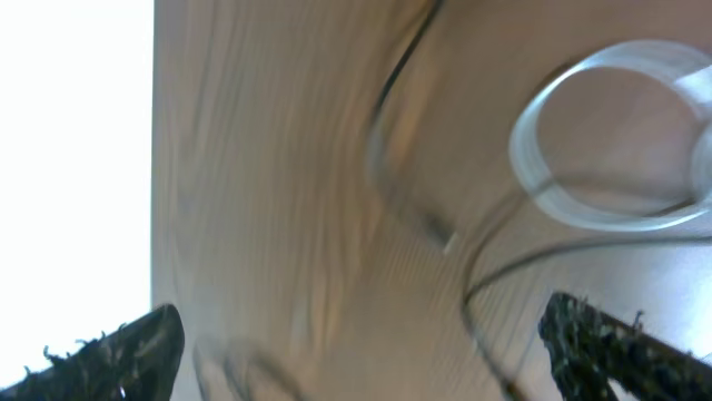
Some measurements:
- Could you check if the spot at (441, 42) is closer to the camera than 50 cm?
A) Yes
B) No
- A
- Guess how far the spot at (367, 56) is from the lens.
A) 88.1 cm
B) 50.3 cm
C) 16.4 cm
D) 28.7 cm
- D
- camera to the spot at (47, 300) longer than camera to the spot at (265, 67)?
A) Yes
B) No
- A
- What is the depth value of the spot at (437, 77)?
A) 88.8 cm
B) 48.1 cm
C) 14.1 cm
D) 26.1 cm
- D
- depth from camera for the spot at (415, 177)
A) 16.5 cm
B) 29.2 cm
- B
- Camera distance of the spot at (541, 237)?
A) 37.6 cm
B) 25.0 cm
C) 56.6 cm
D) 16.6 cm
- B
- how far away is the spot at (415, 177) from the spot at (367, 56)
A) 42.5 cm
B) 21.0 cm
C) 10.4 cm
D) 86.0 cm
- C
